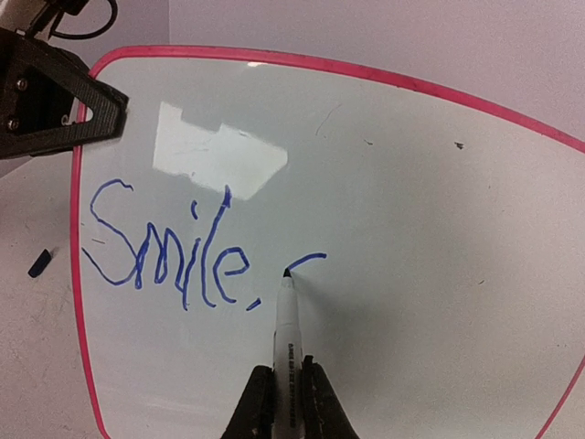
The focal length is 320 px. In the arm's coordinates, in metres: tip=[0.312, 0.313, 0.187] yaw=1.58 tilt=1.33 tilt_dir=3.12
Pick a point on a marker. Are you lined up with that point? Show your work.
Marker: at (286, 329)
Going straight down, the gripper lands at: (292, 378)
Error right in the picture ≈ -0.002 m
Error up in the picture ≈ 0.019 m
Picture right, in the arm's axes = (cos(yaw), sin(yaw)) = (cos(1.58), sin(1.58)) = (-0.009, 1.000)
Picture up, in the arm's axes = (-sin(yaw), cos(yaw)) = (-1.000, -0.009)
Move = error right × picture right + error up × picture up = -0.002 × (-0.009, 1.000) + 0.019 × (-1.000, -0.009) = (-0.019, -0.002) m
New position = tip + move = (0.312, 0.313) + (-0.019, -0.002) = (0.293, 0.311) m
Distance to move = √((-0.019)² + (-0.002)²) = 0.019 m
Lined up (within 0.02 m)? 0.019 < 0.02, so yes
